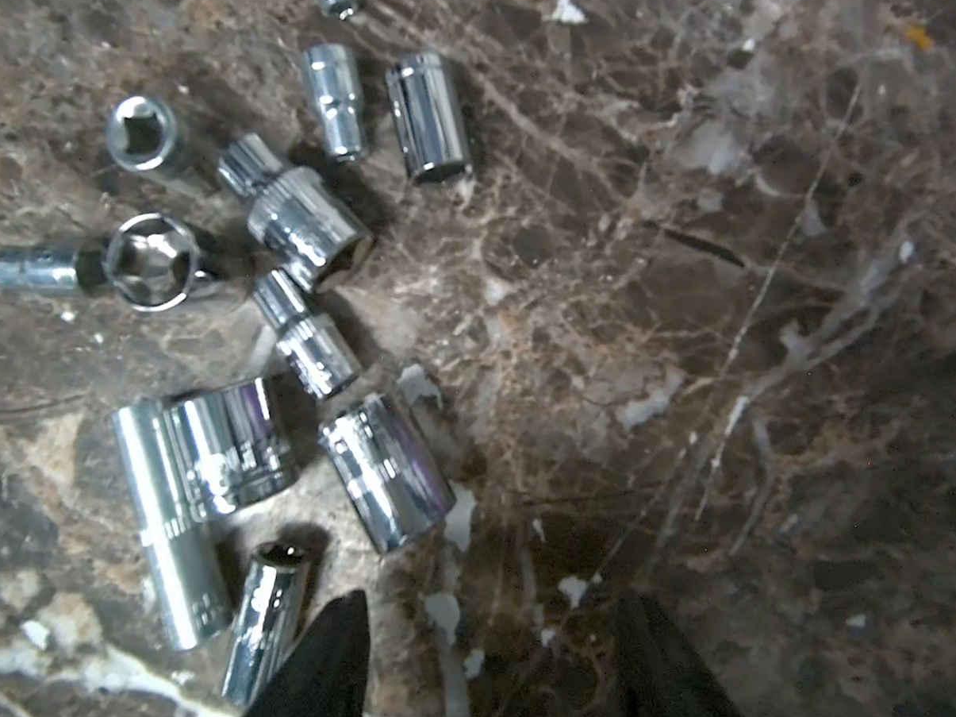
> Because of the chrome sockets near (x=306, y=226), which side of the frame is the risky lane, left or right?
left
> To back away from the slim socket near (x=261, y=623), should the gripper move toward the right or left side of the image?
right
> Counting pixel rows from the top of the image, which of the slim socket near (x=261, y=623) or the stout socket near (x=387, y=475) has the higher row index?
the slim socket
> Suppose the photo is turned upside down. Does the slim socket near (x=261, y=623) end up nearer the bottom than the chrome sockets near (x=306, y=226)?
no
